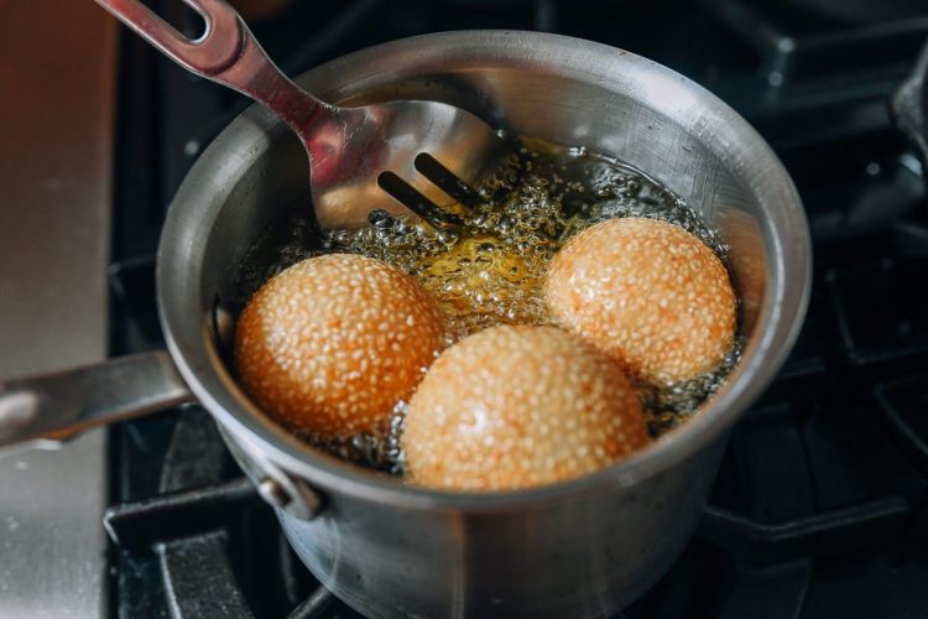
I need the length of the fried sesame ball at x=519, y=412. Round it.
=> ~6 centimetres
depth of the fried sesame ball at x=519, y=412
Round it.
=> ~36 centimetres
